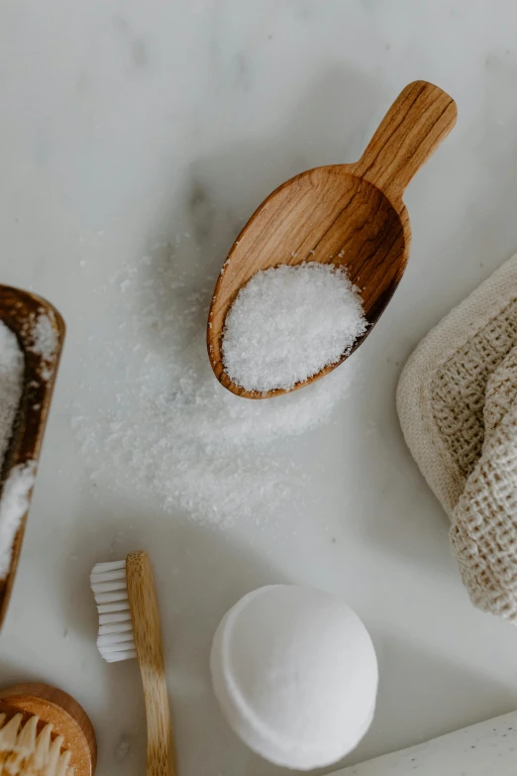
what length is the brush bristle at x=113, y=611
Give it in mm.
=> 28 millimetres
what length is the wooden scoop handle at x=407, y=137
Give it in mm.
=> 34 millimetres
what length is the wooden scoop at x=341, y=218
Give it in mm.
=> 104 millimetres
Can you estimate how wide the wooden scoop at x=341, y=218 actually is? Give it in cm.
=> 4.2 centimetres
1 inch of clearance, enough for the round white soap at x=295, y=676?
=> nope
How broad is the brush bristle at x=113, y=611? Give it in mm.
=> 9 millimetres
